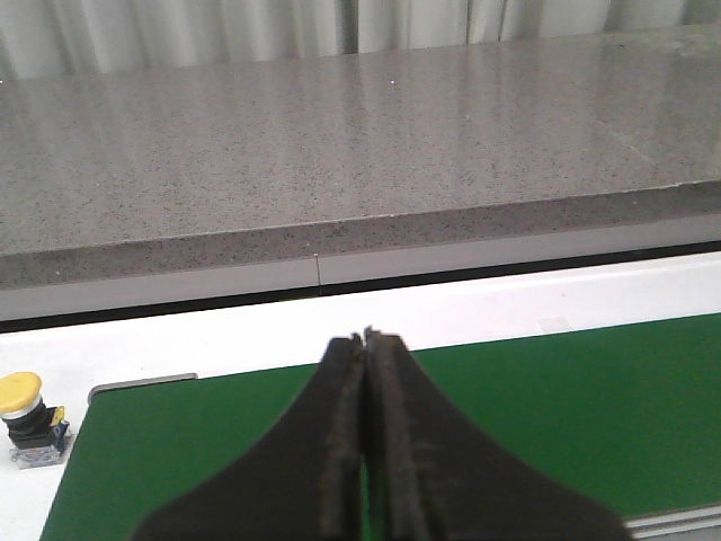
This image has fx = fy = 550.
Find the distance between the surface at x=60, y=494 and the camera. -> Approximately 13.6 in.
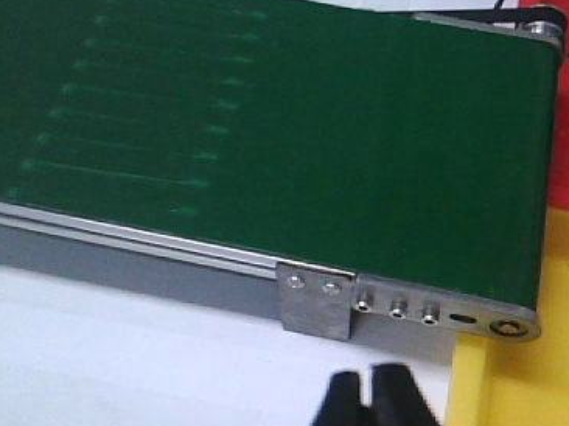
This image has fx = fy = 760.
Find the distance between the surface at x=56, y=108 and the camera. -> Approximately 14.4 in.
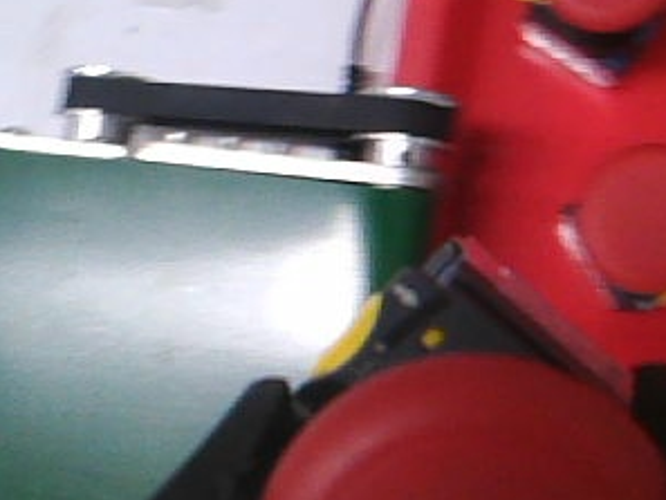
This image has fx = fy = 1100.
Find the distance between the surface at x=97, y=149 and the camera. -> Approximately 11.8 in.
